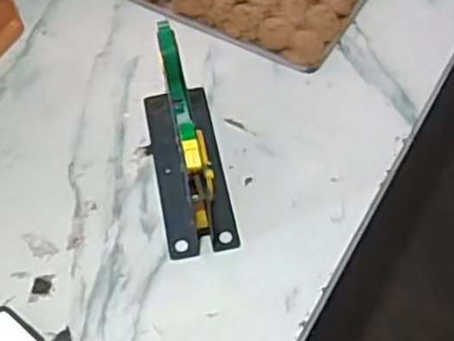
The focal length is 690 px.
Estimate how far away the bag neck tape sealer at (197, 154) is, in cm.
70.7
